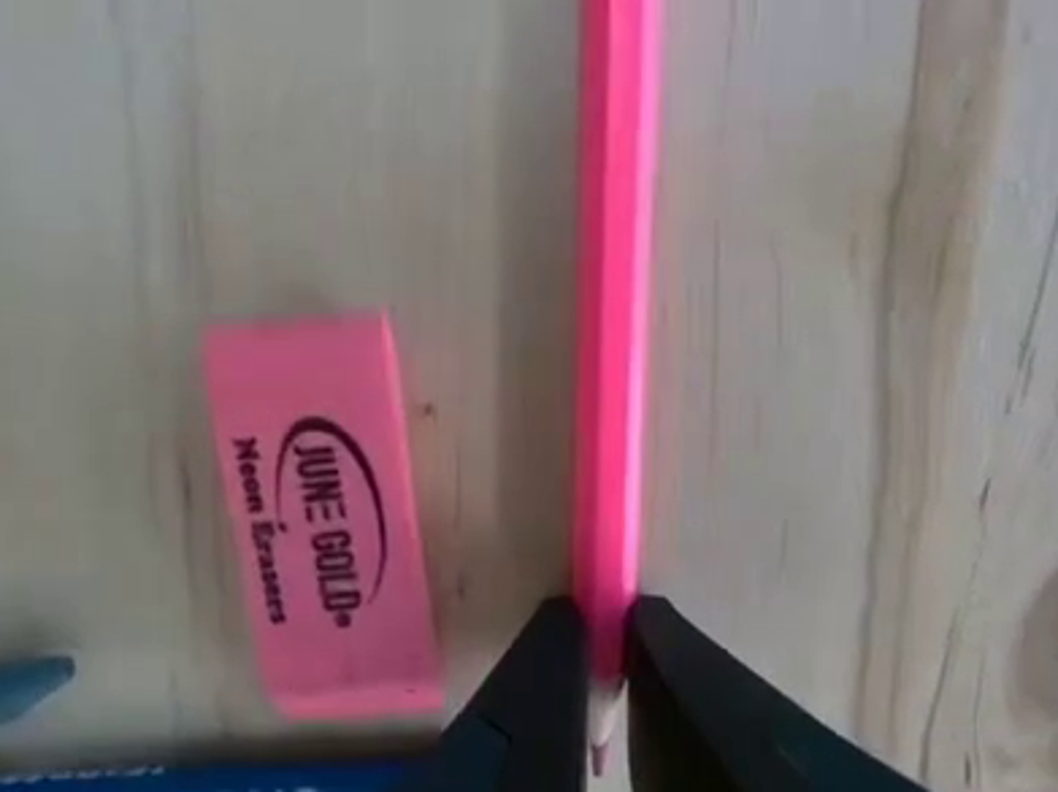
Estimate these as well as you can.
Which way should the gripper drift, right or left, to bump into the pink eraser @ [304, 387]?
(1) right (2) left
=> 2
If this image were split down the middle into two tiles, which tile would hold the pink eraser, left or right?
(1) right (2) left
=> 2
